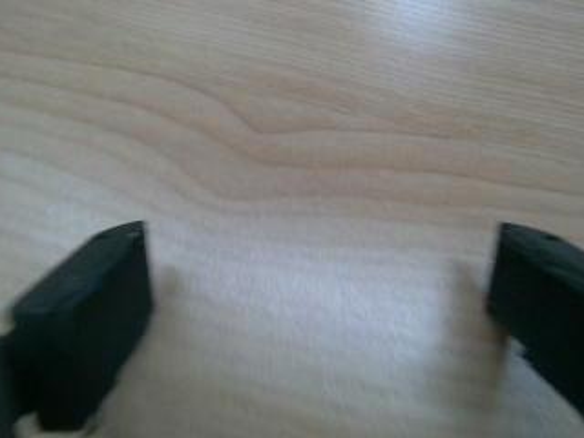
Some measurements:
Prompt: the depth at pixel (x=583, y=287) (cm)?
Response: 6.4 cm.

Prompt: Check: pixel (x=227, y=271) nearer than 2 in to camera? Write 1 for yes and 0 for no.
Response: 0

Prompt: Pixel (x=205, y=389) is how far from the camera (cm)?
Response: 9.2 cm.

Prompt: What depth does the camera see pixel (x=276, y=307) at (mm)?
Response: 101 mm.

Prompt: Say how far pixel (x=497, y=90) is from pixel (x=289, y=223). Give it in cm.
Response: 8.5 cm.

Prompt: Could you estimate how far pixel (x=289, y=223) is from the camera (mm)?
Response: 111 mm.

